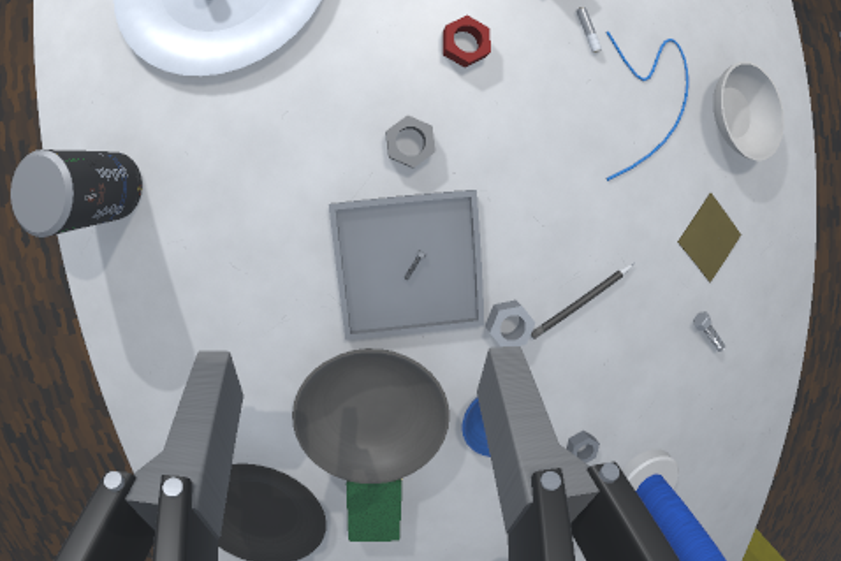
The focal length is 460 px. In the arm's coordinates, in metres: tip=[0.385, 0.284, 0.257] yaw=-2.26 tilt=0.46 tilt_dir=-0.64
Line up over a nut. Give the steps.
Nut: pixel (416, 125)
Going straight down, the gripper lands at: (366, 238)
Error right in the picture ≈ 0.042 m
Error up in the picture ≈ 0.097 m
Picture right, in the arm's axes = (cos(yaw), sin(yaw)) = (cos(-2.26), sin(-2.26)) = (-0.636, -0.772)
Picture up, in the arm's axes = (-sin(yaw), cos(yaw)) = (0.772, -0.636)
Move = error right × picture right + error up × picture up = 0.042 × (-0.636, -0.772) + 0.097 × (0.772, -0.636) = (0.048, -0.094) m
Goal = tip + move = (0.385, 0.284) + (0.048, -0.094) = (0.433, 0.190) m
Length of the move = √(0.048² + (-0.094)²) = 0.106 m
Lined up to begin with (within 0.02 m)? 0.106 ≥ 0.02, so no
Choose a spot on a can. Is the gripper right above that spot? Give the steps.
Can: pixel (73, 190)
Going straight down, the gripper lands at: (366, 238)
Error right in the picture ≈ -0.209 m
Error up in the picture ≈ 0.057 m
Picture right, in the arm's axes = (cos(yaw), sin(yaw)) = (cos(-2.26), sin(-2.26)) = (-0.636, -0.772)
Picture up, in the arm's axes = (-sin(yaw), cos(yaw)) = (0.772, -0.636)
Move = error right × picture right + error up × picture up = -0.209 × (-0.636, -0.772) + 0.057 × (0.772, -0.636) = (0.177, 0.125) m
Goal = tip + move = (0.385, 0.284) + (0.177, 0.125) = (0.562, 0.409) m
Length of the move = √(0.177² + 0.125²) = 0.217 m
Lined up (within 0.02 m)? 0.217 ≥ 0.02, so no
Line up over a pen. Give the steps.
Pen: pixel (579, 303)
Going straight down, the gripper lands at: (366, 238)
Error right in the picture ≈ 0.204 m
Error up in the picture ≈ -0.061 m
Picture right, in the arm's axes = (cos(yaw), sin(yaw)) = (cos(-2.26), sin(-2.26)) = (-0.636, -0.772)
Picture up, in the arm's axes = (-sin(yaw), cos(yaw)) = (0.772, -0.636)
Move = error right × picture right + error up × picture up = 0.204 × (-0.636, -0.772) + (-0.061) × (0.772, -0.636) = (-0.177, -0.119) m
Goal = tip + move = (0.385, 0.284) + (-0.177, -0.119) = (0.208, 0.165) m
Length of the move = √((-0.177)² + (-0.119)²) = 0.213 m
Lined up to begin with (within 0.02 m)? 0.213 ≥ 0.02, so no
